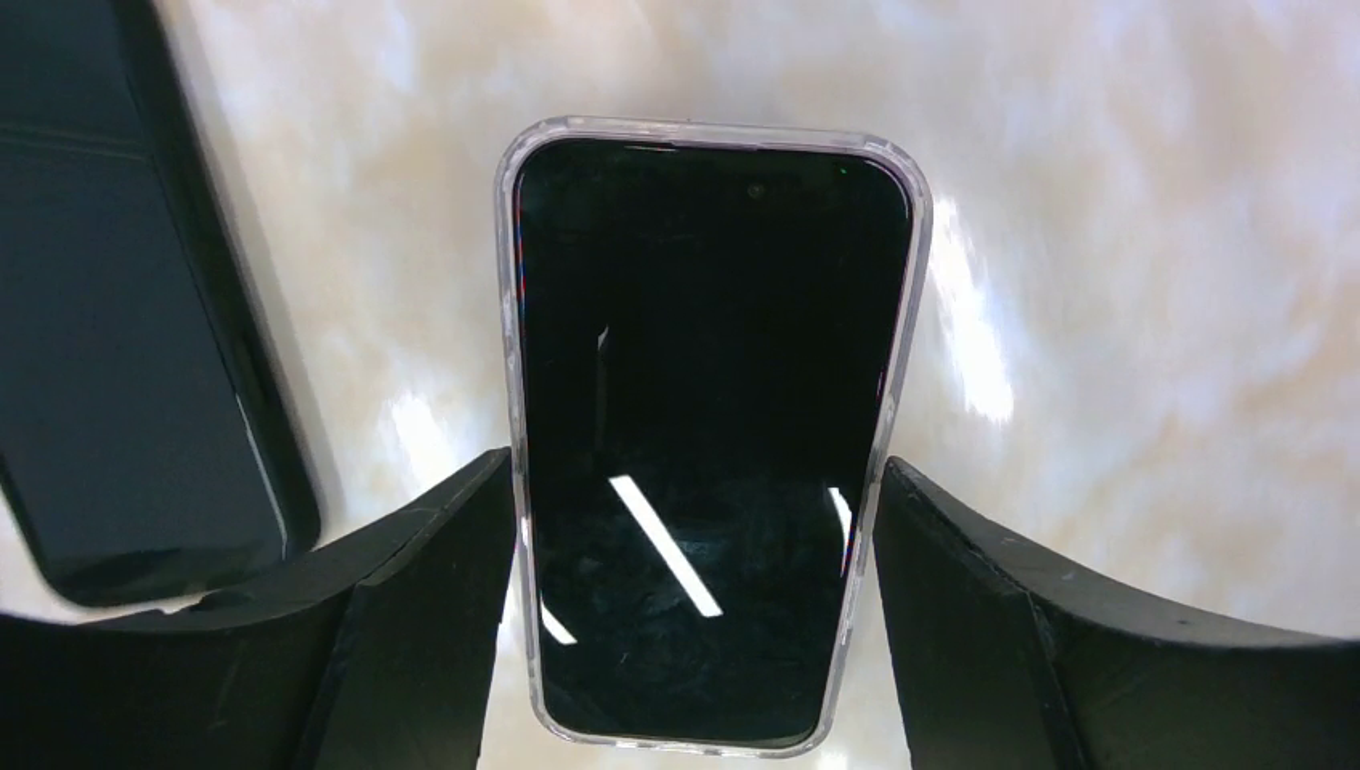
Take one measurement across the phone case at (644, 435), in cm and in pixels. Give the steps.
Real size ≈ 7.4 cm
Edge pixels: (510, 427), (886, 450)
Size in the image = √((886 - 510)² + (450 - 427)²) = 377 px
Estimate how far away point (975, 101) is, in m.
0.152
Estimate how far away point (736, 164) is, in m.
0.113
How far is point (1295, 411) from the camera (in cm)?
16.2
